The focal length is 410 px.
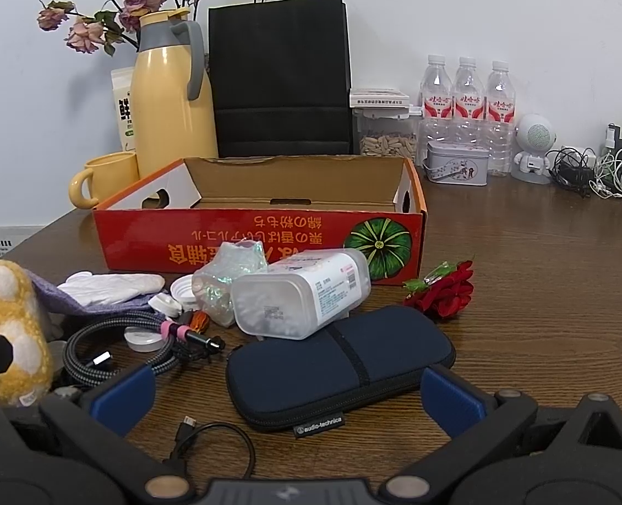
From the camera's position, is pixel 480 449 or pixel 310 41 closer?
pixel 480 449

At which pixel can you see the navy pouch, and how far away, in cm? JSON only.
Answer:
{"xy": [338, 366], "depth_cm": 22.7}

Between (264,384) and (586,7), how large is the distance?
2.969 feet

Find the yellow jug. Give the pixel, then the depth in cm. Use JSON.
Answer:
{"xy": [173, 105], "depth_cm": 57.2}

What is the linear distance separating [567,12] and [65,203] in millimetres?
1298

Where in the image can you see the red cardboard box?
[267,234]

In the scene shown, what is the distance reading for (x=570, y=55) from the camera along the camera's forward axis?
0.637 meters

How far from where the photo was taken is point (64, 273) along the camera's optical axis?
1.344ft

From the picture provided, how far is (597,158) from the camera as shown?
0.650 metres

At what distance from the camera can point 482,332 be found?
0.297m

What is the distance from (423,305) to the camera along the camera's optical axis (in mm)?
296

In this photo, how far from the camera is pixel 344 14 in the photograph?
0.594 meters

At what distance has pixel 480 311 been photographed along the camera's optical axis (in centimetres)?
32.2

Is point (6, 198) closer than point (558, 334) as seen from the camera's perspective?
No

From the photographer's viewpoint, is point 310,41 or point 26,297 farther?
point 310,41

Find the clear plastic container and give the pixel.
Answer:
(303, 295)

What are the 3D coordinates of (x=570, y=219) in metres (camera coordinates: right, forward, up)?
(0.387, 0.520, 0.053)

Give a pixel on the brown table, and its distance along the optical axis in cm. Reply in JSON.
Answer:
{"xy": [564, 303], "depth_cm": 32.5}

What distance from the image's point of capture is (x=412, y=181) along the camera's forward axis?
0.435 metres

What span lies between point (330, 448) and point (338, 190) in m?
0.404

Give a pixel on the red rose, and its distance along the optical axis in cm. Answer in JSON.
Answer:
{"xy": [446, 295], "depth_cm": 29.2}

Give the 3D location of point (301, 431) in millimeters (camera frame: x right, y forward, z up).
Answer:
(-4, 213, -99)

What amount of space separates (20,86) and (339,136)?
0.897m
